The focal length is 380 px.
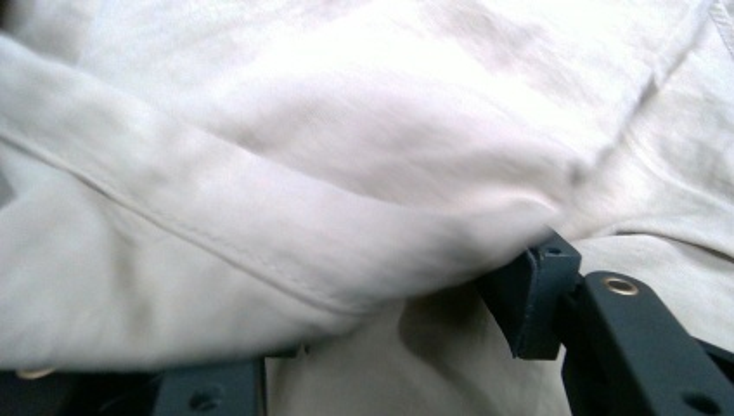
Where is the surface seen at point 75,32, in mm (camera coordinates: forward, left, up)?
(152, 119, 72)

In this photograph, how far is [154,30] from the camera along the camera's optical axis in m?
0.16

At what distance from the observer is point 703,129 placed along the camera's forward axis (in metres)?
0.16

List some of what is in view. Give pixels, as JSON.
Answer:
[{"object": "shorts", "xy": [303, 174]}]

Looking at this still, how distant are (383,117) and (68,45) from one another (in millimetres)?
130

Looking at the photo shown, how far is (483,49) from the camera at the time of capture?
0.613 ft

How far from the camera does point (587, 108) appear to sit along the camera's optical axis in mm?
174

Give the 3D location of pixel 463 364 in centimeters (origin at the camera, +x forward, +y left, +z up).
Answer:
(9.8, -2.5, -4.1)

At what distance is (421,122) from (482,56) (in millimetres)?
57

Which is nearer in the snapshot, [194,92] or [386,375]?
[386,375]

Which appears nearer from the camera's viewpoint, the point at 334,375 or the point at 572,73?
the point at 334,375

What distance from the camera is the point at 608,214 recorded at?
5.55 inches

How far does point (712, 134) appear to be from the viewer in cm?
16.2

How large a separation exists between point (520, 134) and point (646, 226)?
0.06 m

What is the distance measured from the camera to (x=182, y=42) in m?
0.16

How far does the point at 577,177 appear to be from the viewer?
0.504 feet

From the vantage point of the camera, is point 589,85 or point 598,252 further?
point 589,85

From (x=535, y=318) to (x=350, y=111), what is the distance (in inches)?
4.38
